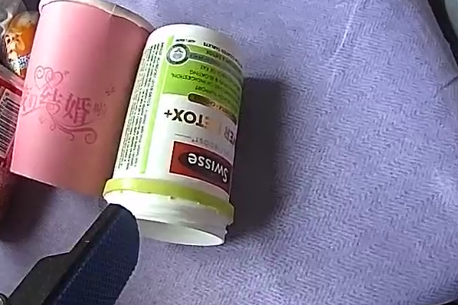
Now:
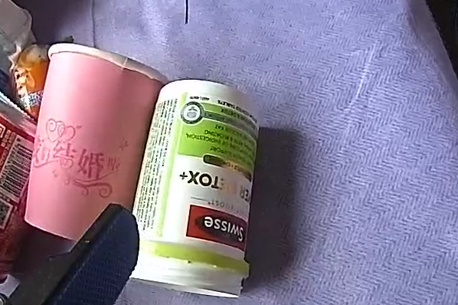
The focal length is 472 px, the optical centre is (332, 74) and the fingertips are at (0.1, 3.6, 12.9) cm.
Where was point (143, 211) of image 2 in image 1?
[128, 150]
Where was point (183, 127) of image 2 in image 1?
[168, 68]
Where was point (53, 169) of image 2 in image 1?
[39, 115]
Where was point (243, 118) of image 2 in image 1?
[229, 61]
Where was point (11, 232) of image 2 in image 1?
out of view
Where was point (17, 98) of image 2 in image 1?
[7, 62]
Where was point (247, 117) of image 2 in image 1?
[233, 61]
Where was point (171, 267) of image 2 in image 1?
[154, 204]
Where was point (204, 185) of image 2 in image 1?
[189, 122]
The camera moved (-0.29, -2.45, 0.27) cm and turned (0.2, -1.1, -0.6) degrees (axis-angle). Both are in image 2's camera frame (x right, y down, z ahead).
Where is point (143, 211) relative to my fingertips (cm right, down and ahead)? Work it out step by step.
Match in image 1: (128, 150)
Lens distortion: too large to triangulate
Depth by eye ≈ 17.3 cm
Right of the camera ≈ -7.6 cm
Down from the camera ≈ 5.5 cm
Offset = (right, down, depth) − fingertips = (-7.6, 5.5, 17.3) − (0.1, 3.6, 12.9) = (-7.7, 1.9, 4.4) cm
Would the fingertips close on that exact spot? no
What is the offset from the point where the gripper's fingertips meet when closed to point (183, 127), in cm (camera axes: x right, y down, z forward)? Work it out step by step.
Match in image 1: (168, 68)
Lens distortion: small
Without the rotation = (168, 68) rotated by (-0.2, 1.1, 0.6) degrees = (178, 68)
Parallax in y = 68 − 127 = -59 px
Pixels from centre = 68 − 74 = -6 px
Depth = (focal length × move down − pixels from centre × move ahead) ÷ parallax = (472 × (-2.45) − (-6) × 0.27) ÷ (-59) = (-1156.4 − (-1.62)) ÷ (-59) = -1154.78 ÷ (-59) = 19.6 cm
Right of the camera ≈ -6.5 cm
Down from the camera ≈ 2.3 cm
Offset = (right, down, depth) − fingertips = (-6.5, 2.3, 19.6) − (0.1, 3.6, 12.9) = (-6.6, -1.3, 6.7) cm
Would the fingertips close on that exact spot? no
